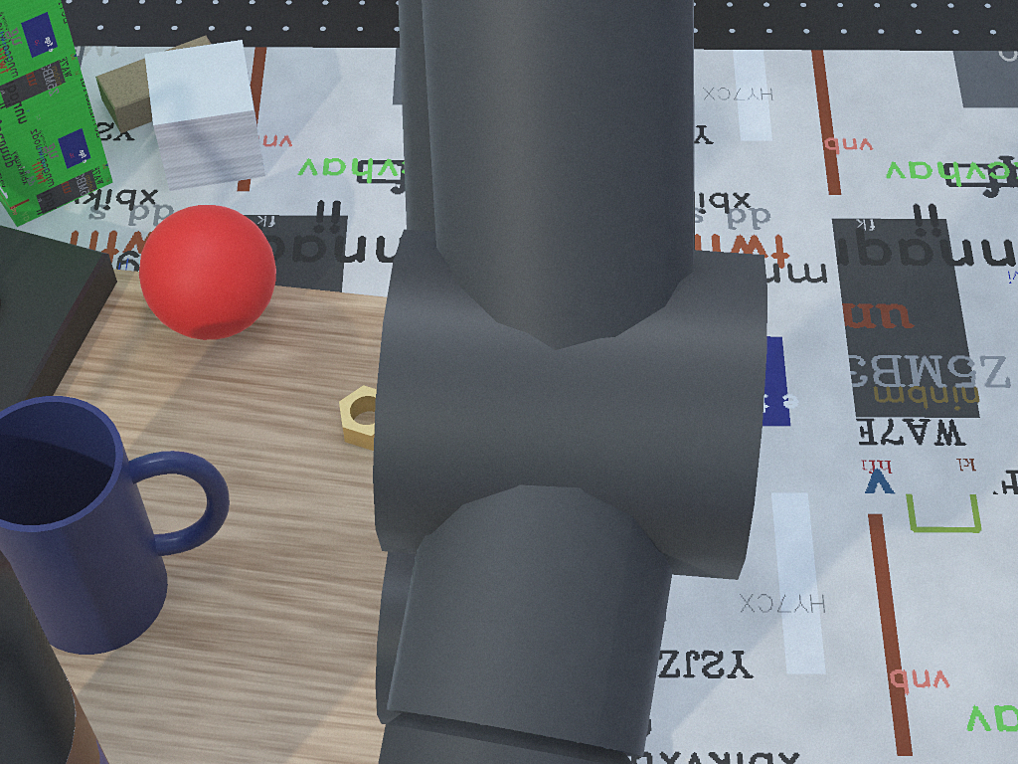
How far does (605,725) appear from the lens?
33.9 cm

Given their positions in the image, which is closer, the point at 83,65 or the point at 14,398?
the point at 14,398

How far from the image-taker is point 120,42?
220.4 centimetres

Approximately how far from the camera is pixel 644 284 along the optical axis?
340mm

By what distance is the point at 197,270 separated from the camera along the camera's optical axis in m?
0.833

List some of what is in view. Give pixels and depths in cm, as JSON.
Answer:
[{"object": "mug", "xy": [101, 547], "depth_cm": 72.3}, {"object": "ball", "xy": [207, 272], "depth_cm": 83.4}]

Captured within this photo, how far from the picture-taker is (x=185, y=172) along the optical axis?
931mm

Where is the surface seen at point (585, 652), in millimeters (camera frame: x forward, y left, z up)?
(338, -15, -52)

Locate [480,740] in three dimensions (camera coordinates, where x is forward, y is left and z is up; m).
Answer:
(0.332, 0.005, -0.068)

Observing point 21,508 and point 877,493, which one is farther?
point 877,493

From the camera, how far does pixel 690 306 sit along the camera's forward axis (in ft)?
1.130

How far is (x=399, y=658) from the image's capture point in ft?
1.168

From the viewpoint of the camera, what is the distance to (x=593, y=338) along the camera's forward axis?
1.116ft

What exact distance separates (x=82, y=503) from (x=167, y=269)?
120 mm

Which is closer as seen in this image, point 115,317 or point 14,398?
point 14,398

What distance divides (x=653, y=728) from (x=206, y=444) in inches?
10.08

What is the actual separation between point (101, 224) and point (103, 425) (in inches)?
9.03

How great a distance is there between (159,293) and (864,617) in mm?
364
